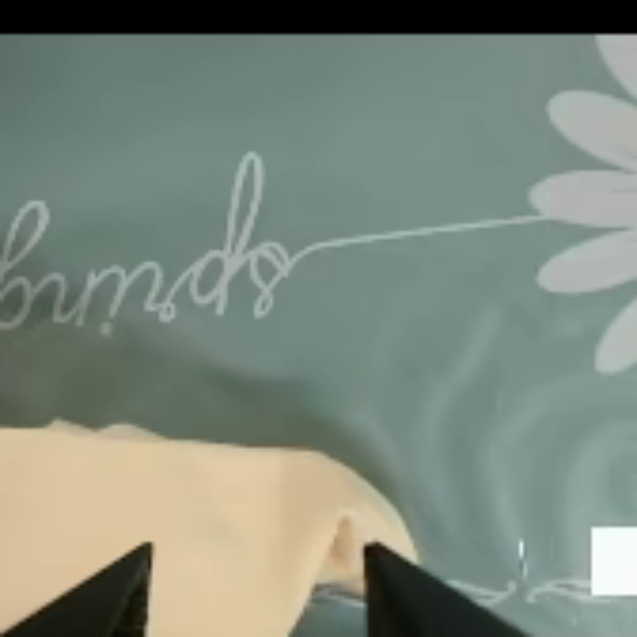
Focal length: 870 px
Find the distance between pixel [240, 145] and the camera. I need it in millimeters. Somewhere near 246 millimeters.
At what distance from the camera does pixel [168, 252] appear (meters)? Around 0.256 meters.
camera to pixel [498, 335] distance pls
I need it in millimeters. I'd estimate 253 millimeters.
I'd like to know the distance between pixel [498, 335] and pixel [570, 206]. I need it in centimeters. About 4.0 centimeters, straight-line.
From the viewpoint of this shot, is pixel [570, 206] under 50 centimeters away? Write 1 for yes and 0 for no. 1
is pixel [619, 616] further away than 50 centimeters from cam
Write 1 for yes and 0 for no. 0
